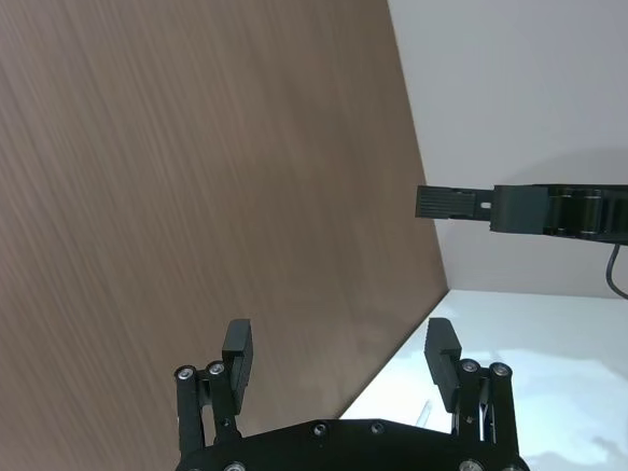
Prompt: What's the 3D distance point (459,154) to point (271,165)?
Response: Approximately 36 centimeters.

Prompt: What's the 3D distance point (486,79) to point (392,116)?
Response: Approximately 15 centimeters.

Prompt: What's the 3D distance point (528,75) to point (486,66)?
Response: Approximately 6 centimeters.

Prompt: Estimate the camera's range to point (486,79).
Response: Approximately 63 centimeters.

